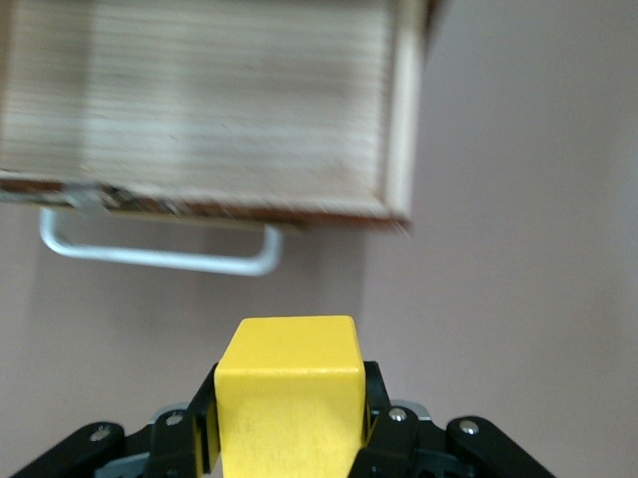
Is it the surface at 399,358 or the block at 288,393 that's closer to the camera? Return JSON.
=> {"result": "block at 288,393"}
